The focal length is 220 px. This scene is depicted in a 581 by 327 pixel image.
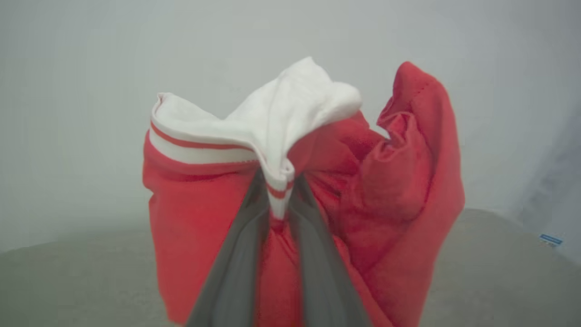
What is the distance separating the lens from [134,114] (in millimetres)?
444

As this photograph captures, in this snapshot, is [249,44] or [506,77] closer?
[249,44]

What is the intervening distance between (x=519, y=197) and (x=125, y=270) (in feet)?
3.933

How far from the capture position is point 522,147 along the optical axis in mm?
681

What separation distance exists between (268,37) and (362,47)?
20.3cm

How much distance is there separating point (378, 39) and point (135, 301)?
621 millimetres

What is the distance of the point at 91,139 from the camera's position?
447mm

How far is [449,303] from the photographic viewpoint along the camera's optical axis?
1.016 ft

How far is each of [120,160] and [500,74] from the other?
0.964 meters

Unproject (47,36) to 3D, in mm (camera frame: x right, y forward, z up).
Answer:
(-434, 365, 216)

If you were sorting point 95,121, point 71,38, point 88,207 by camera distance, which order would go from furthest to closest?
point 88,207 > point 95,121 > point 71,38

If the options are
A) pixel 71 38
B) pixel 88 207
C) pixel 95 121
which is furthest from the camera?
pixel 88 207

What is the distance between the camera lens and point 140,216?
536 millimetres

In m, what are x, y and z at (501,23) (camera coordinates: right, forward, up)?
(0.521, 0.504, 0.326)

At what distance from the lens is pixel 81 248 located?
344mm

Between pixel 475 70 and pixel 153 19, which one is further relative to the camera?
pixel 475 70

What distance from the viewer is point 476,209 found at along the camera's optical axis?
0.754 m

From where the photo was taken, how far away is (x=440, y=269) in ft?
1.209

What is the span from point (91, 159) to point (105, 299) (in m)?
0.326

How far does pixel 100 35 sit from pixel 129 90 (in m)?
0.103

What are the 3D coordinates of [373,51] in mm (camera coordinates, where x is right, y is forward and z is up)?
(185, 478, 231)

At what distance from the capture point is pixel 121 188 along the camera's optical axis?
501 mm
